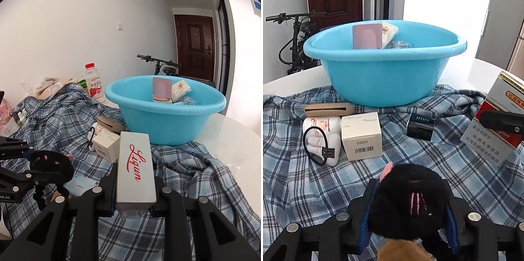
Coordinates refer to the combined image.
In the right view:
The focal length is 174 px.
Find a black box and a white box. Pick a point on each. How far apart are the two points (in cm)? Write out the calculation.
Black box: at (421, 125), depth ≈ 25.5 cm
White box: at (361, 136), depth ≈ 20.6 cm
Offset across the image ≈ 7.8 cm
Depth offset = 25.5 - 20.6 = 4.9 cm
Distance = √(offset across the image² + depth offset²) = √(7.8² + 4.9²) = 9.2 cm
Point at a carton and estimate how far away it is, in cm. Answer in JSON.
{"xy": [488, 141], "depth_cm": 16.7}
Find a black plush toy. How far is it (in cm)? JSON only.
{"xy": [412, 204], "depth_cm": 8.5}
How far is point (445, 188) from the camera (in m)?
0.095
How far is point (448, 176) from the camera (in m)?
0.237
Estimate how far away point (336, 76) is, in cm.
24.2
